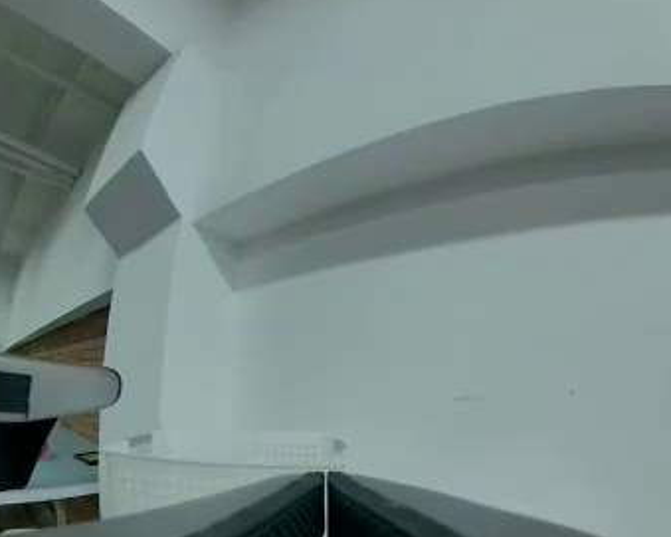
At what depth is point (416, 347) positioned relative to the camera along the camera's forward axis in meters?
0.520

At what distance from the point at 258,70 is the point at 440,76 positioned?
0.580 m

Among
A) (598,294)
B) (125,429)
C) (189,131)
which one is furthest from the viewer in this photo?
(189,131)

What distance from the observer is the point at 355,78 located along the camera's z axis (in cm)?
60.4

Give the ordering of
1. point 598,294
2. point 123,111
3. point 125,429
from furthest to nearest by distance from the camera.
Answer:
1. point 123,111
2. point 125,429
3. point 598,294

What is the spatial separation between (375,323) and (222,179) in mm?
503

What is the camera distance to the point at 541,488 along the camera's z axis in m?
0.336

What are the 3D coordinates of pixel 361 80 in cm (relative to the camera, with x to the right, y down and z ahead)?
(5.5, -39.3, 59.4)

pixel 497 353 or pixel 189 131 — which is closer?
pixel 497 353

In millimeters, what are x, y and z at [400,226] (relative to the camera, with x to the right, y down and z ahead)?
(134, -87, 619)

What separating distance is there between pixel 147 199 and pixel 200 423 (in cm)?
58.5

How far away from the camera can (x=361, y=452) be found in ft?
1.612

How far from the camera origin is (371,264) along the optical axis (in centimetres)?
62.3

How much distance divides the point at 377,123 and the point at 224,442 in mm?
664

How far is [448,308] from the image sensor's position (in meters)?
0.518

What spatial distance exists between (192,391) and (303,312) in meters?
0.318

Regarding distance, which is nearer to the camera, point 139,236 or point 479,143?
point 479,143

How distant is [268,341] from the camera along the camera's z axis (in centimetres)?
68.3

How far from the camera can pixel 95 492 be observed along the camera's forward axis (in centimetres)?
60.4

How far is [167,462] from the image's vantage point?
0.276m

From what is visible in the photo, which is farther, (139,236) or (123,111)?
(123,111)

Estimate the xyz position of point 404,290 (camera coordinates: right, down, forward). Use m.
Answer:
(0.133, 0.040, 0.569)

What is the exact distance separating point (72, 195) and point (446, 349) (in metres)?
2.932
